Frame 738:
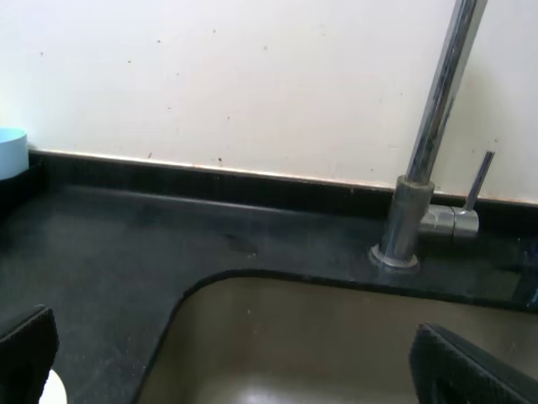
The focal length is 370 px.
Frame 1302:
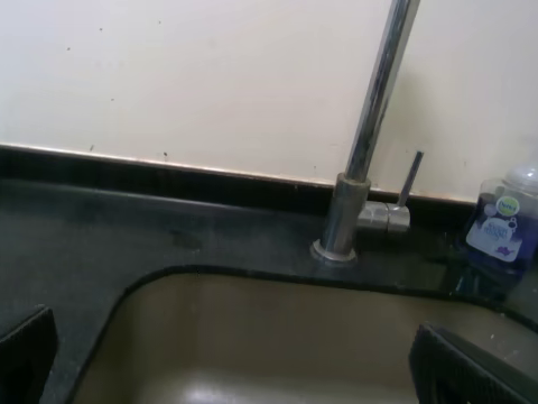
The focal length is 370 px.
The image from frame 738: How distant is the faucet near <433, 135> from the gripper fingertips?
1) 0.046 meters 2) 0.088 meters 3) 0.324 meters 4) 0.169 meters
3
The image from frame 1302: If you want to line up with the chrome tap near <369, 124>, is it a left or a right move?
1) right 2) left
1
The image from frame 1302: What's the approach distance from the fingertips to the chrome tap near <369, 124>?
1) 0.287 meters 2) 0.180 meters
1
